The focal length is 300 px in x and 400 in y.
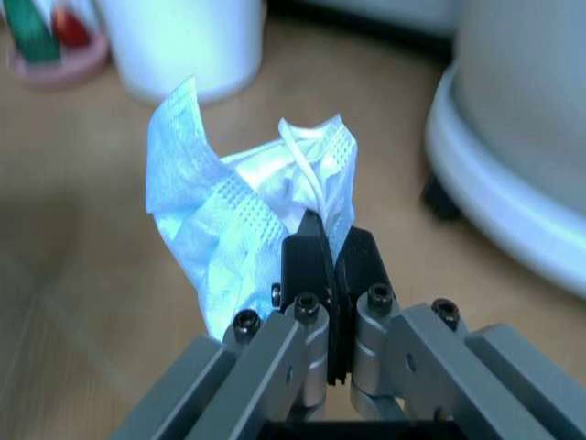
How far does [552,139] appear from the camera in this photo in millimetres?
293

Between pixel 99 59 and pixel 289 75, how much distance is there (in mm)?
479

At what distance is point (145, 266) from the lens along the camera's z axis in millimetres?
423

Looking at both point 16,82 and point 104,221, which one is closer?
point 104,221

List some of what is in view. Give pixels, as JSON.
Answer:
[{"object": "crumpled pale blue-white face mask", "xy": [233, 225]}]

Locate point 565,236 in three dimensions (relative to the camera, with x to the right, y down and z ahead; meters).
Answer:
(0.302, 0.013, 0.320)

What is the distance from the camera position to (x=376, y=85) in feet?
2.40

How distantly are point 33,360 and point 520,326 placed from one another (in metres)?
0.60

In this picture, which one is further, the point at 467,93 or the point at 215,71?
the point at 215,71

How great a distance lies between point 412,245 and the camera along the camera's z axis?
17.76 inches

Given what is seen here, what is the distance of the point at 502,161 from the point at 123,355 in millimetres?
488

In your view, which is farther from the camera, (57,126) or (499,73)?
(57,126)

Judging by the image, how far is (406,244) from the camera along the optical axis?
452 mm

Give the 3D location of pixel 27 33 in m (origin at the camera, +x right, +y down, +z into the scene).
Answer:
(-0.599, -0.320, 0.669)

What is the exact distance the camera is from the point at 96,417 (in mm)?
314

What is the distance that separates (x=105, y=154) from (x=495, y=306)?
681 millimetres

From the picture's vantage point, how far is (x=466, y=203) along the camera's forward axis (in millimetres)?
386

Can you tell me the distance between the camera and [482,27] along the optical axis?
1.097 feet
